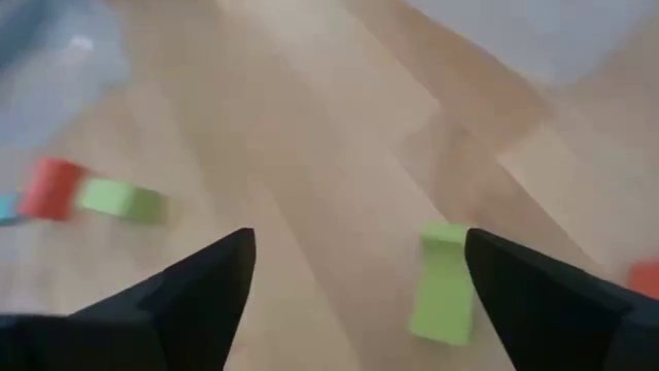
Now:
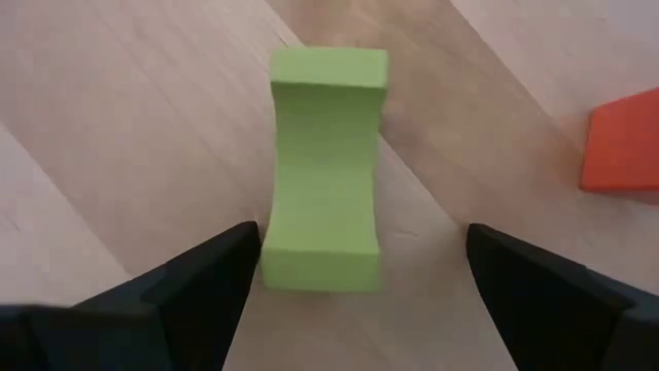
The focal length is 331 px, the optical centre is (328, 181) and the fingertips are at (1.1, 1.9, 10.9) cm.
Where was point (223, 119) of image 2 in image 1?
[401, 257]
